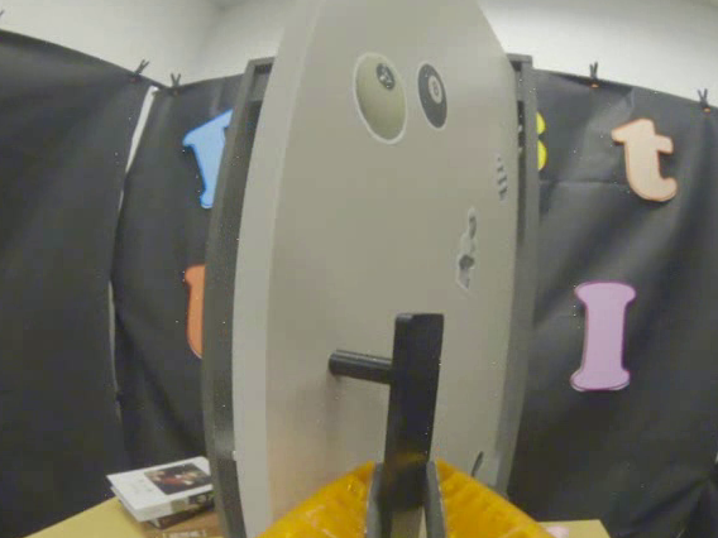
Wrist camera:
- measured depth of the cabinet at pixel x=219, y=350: 48.3 cm
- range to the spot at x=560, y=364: 91.5 cm
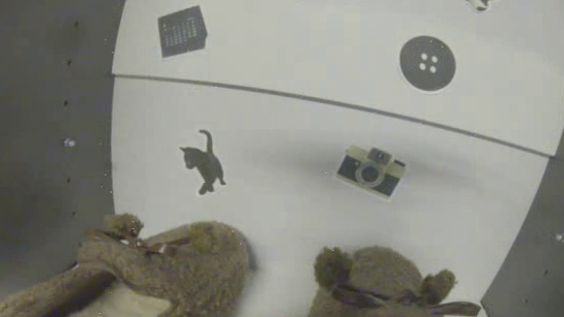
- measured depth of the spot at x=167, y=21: 22.2 cm
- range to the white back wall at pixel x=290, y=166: 22.8 cm
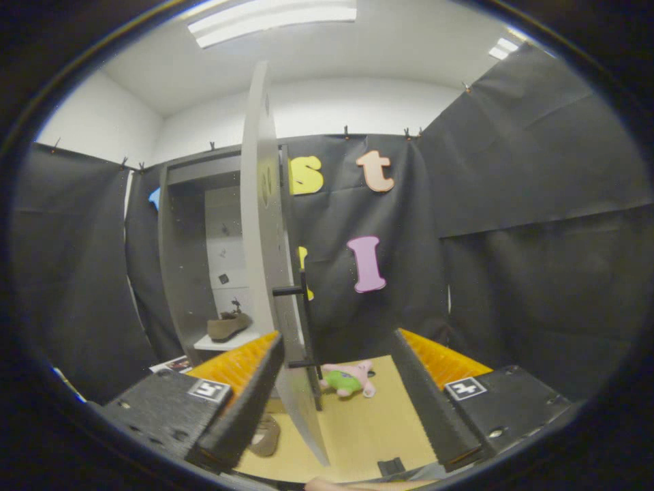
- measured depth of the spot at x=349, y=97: 122.1 cm
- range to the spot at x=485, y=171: 64.5 cm
